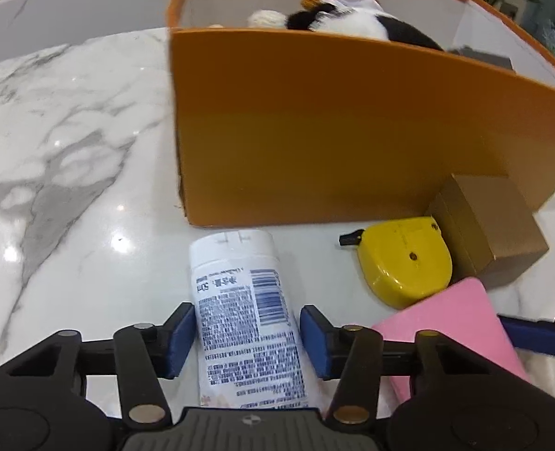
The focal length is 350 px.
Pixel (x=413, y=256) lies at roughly 17.7 centimeters from the camera.
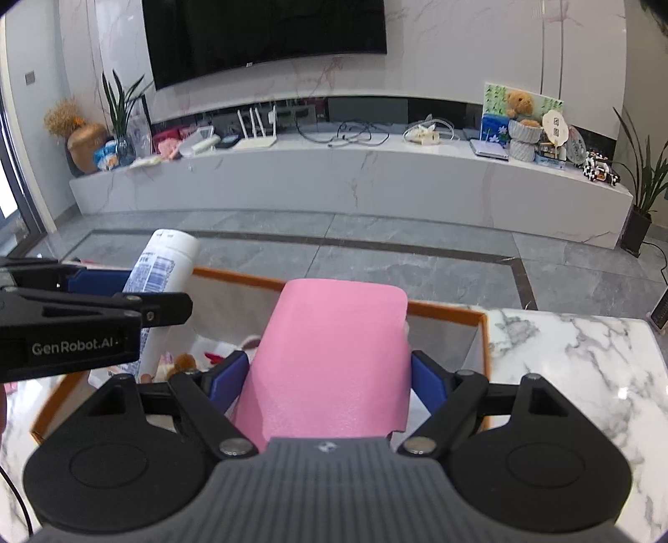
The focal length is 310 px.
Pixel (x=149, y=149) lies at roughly 150.5 centimeters from the camera.
